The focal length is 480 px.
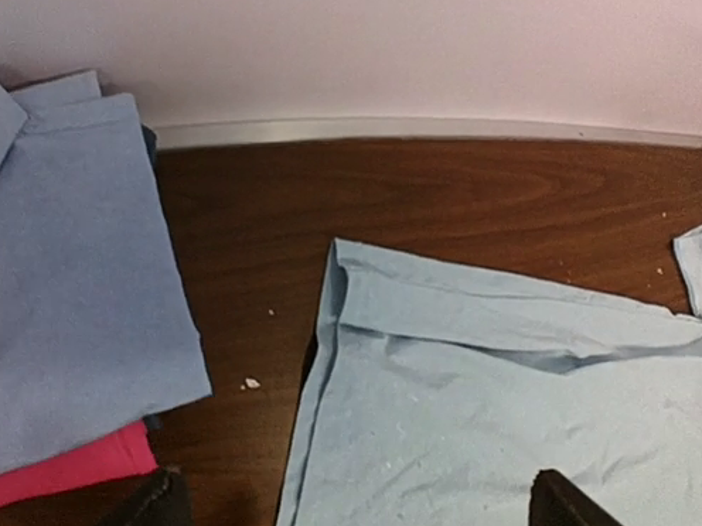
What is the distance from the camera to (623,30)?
35.2cm

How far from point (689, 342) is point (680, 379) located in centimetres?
4.6

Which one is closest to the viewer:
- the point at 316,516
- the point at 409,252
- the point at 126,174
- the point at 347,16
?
the point at 126,174

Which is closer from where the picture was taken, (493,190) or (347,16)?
(347,16)

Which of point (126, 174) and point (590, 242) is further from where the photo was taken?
point (590, 242)

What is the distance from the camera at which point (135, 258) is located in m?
0.21

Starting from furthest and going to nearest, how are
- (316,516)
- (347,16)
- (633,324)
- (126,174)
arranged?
(633,324) → (347,16) → (316,516) → (126,174)

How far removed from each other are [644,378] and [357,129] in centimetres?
33.4

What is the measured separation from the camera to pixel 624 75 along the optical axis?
0.42m

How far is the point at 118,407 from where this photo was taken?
0.627ft

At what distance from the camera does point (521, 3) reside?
1.016 ft

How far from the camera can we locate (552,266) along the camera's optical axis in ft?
1.25

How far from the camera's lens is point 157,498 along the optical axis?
0.08 metres

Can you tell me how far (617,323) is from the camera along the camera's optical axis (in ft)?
1.23

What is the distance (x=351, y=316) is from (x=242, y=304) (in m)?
0.07

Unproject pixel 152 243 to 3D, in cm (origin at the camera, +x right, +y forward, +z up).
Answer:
(-9.5, 21.4, 0.9)

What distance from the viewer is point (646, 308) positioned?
0.39 meters

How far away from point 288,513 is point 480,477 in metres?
0.13

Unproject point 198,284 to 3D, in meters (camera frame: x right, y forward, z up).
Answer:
(-0.097, 0.293, -0.014)

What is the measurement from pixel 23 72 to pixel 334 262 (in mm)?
257

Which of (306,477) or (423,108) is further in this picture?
(423,108)

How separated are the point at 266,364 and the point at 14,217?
168 millimetres

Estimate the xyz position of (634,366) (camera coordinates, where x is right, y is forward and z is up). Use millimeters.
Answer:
(250, 363, -93)
